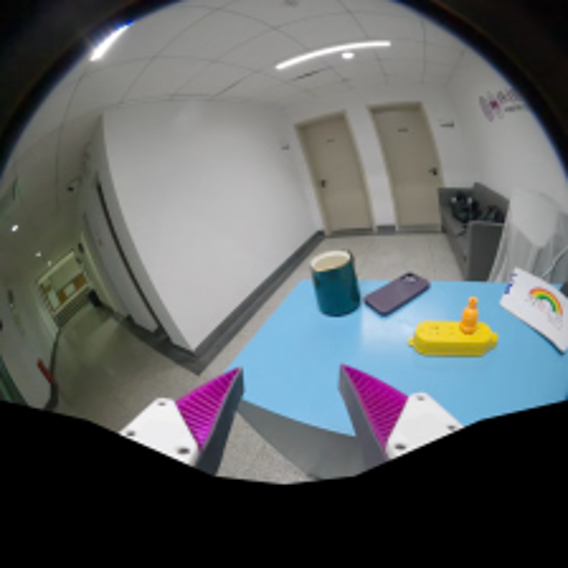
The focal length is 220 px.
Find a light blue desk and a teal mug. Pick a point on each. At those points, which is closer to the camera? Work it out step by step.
Light blue desk: pixel (381, 356), depth ≈ 34.0 cm
Teal mug: pixel (333, 280), depth ≈ 43.3 cm
Comparison: 34.0 < 43.3
Closer to the camera: light blue desk
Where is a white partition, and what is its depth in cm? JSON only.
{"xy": [178, 216], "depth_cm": 171.2}
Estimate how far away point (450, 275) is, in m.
1.773
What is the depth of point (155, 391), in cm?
155.8
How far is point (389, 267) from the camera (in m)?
2.292
